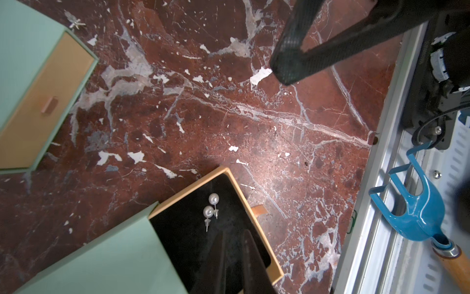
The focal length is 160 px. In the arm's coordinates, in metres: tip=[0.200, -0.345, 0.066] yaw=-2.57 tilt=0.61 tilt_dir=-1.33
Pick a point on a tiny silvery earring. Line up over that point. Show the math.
Tiny silvery earring: pixel (213, 197)
Spot straight below the gripper: (224, 221)
Gap right in the picture ~ -0.010 m
Gap up in the picture ~ 0.017 m
Picture right, in the arm's axes = (cos(yaw), sin(yaw)) = (cos(-2.57), sin(-2.57)) = (-0.841, -0.541)
Picture up, in the arm's axes = (-sin(yaw), cos(yaw)) = (0.541, -0.841)
Move = gap right * picture right + gap up * picture up = -0.010 * (-0.841, -0.541) + 0.017 * (0.541, -0.841) = (0.018, -0.009) m
Target = tip + move = (0.200, -0.345) + (0.018, -0.009) = (0.218, -0.354) m
Length of the move = sqrt(0.018**2 + (-0.009)**2) = 0.02012 m
Lined up already (within 0.02 m)? 0.02012 >= 0.02, so no
